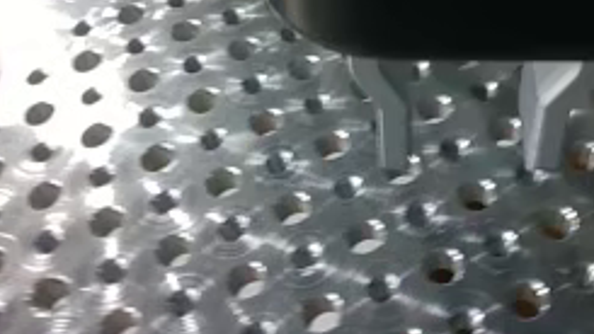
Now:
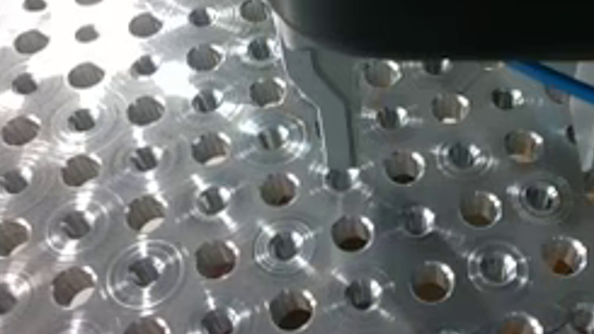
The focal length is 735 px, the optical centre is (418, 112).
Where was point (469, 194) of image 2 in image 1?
out of view
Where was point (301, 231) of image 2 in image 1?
out of view
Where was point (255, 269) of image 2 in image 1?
out of view
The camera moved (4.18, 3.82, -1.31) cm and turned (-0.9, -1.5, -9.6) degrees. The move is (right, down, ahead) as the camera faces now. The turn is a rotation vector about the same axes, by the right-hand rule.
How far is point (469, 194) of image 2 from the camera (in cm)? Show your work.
Same point in image 1: out of view, so can't triangulate
Depth ~ 16.4 cm
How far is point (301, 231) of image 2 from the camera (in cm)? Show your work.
Same point in image 1: out of view, so can't triangulate
Depth ~ 15.8 cm
